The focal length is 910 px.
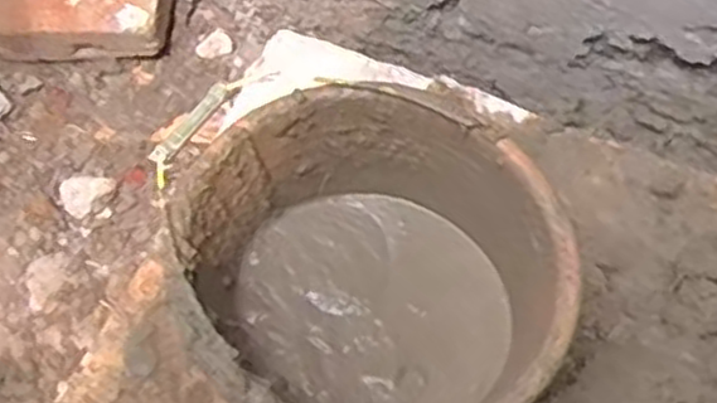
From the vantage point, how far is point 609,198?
85.9 centimetres

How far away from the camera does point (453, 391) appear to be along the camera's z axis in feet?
2.288

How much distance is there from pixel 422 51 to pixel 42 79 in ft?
1.311

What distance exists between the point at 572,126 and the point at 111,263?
462mm

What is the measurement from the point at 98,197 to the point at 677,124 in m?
0.559

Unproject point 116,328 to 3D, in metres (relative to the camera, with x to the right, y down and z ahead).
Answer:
(-0.216, 0.113, 0.809)

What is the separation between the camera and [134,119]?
91.4 centimetres

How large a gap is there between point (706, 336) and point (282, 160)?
0.378 metres

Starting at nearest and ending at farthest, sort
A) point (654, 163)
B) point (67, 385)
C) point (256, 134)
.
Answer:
point (256, 134) < point (67, 385) < point (654, 163)

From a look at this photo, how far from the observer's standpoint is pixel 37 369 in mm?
793

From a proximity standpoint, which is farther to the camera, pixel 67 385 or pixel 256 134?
pixel 67 385

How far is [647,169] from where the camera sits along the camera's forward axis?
87.6 centimetres

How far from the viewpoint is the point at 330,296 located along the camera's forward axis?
0.726m

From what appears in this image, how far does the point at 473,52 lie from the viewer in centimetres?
92.2

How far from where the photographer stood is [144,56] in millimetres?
930

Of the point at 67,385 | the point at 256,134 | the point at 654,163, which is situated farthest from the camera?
the point at 654,163

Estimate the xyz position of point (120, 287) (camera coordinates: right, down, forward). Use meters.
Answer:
(-0.219, 0.079, 0.829)

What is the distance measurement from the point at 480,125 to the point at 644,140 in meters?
0.296

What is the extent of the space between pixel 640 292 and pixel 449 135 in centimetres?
24.3

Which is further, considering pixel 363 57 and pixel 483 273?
pixel 363 57

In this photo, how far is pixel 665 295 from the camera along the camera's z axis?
803 mm

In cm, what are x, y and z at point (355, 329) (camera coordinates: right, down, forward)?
(-0.3, 9.9, 71.9)
